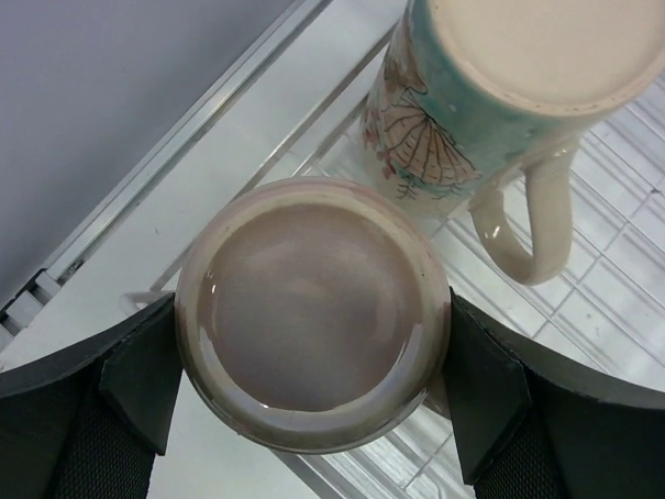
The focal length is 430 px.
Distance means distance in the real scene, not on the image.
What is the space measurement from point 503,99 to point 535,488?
0.315 feet

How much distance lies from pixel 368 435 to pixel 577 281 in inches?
9.50

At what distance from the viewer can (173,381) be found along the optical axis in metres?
0.130

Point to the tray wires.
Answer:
(603, 254)

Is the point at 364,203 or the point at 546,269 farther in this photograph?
the point at 546,269

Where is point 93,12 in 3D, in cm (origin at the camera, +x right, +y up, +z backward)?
(-11.8, 11.7, -21.2)

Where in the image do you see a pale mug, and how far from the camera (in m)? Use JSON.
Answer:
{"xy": [312, 315], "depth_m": 0.128}

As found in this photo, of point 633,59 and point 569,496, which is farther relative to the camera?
point 633,59

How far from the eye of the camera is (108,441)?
0.094 metres

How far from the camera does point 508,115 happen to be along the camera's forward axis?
0.399ft

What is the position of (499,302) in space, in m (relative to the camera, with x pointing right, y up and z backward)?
(0.115, -0.037, -0.294)

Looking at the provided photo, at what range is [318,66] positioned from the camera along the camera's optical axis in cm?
30.8

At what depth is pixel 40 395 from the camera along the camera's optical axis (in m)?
0.074

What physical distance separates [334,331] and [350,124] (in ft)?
0.688

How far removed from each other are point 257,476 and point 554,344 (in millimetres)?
223

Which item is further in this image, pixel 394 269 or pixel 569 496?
pixel 394 269

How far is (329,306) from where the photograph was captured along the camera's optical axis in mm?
128

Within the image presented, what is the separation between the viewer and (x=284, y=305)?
127 millimetres

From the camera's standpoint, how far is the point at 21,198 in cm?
26.5

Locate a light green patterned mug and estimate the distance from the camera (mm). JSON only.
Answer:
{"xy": [494, 85], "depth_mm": 118}
